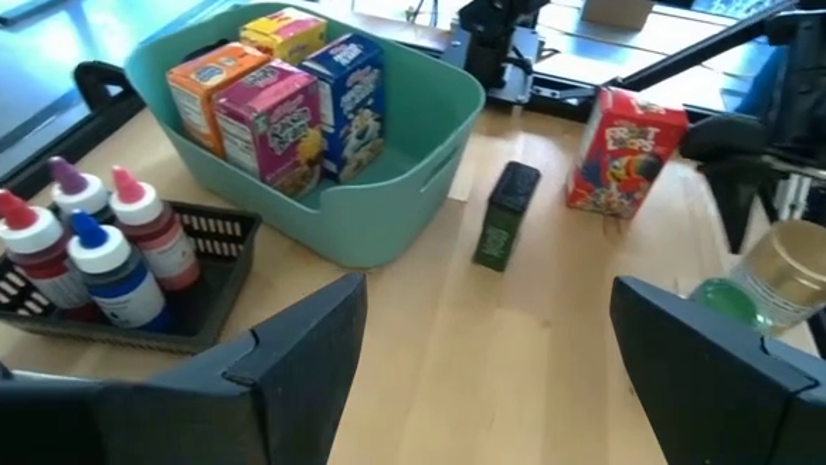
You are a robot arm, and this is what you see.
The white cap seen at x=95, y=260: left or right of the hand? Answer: left
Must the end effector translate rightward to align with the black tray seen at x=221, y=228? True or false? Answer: False
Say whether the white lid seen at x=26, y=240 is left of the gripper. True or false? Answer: True
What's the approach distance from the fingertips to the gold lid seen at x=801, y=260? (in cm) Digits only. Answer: 19.8
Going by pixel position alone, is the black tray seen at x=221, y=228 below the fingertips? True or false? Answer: False
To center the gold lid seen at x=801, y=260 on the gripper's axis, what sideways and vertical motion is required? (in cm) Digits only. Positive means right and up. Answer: [24.3, -8.6]
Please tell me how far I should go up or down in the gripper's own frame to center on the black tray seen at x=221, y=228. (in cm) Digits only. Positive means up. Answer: -8.1
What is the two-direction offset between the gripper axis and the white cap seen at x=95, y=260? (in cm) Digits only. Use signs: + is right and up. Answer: [-21.8, -6.2]
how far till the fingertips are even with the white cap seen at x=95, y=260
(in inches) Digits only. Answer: 5.8
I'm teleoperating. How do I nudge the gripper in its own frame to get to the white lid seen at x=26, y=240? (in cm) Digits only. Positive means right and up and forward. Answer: [-26.3, -5.3, 15.4]
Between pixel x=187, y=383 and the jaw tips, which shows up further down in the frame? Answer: Pixel x=187, y=383
